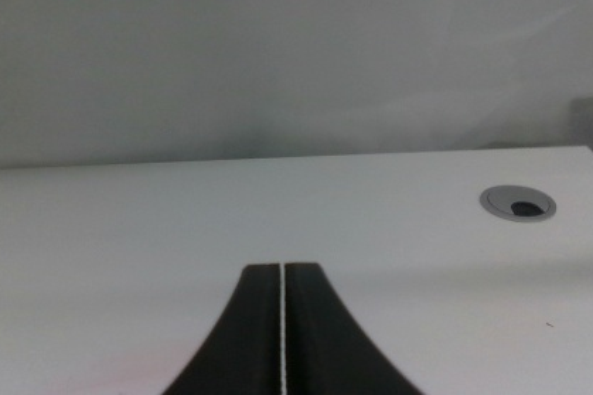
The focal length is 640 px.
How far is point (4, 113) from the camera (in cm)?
58.0
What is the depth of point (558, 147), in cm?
60.3
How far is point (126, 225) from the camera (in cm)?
50.3
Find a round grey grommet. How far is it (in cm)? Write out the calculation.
Position in the image: (514, 203)
Endpoints: (481, 203), (554, 203)
Span in the image = 554 - 481 = 73 px
True span ≈ 5.6 cm
Depth = focal length × true span / span in the image = 640 × 5.6 / 73 = 49.1 cm
